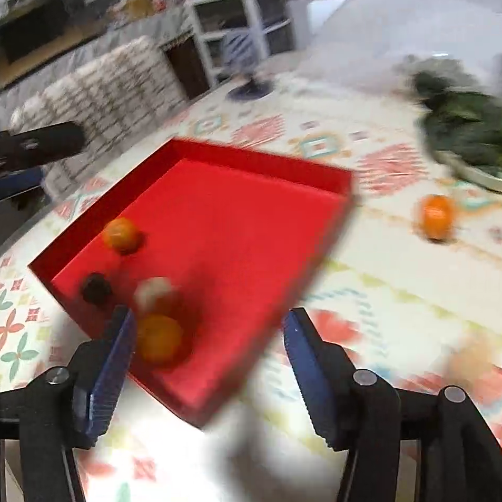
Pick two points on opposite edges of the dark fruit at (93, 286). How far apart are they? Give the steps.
Physical size ≈ 2.8 cm
Endpoints: (85, 278), (107, 301)
Size in the image = √((107 - 85)² + (301 - 278)²) = 32 px
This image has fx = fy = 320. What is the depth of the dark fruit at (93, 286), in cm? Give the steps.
Distance from the camera = focal length × physical size / size in the image = 320 × 2.8 / 32 = 28.0 cm
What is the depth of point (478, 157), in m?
0.22
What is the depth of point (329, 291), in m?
0.22
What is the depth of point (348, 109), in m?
0.40
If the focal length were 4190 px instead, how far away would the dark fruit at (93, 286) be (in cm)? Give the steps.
Distance from the camera = focal length × physical size / size in the image = 4190 × 2.8 / 32 = 366.6 cm
